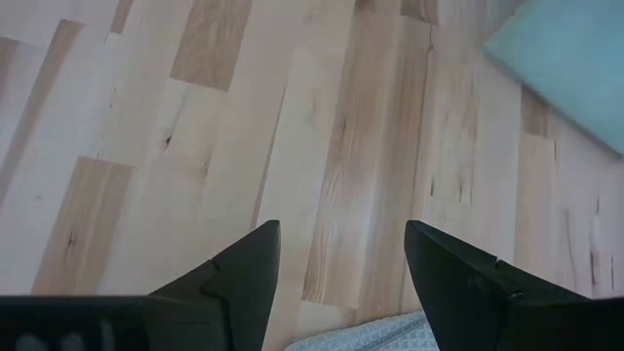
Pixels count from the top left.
[request] What left-right and up-down translation of the end effector aligns it with the green towel located at (571,63), leaving depth alone in inches?
[reply] right: 8.4, up: 2.0
[request] Estimate how far from the lens the green towel located at (571,63) is. I need it in inches. Just the number.
[reply] 10.7
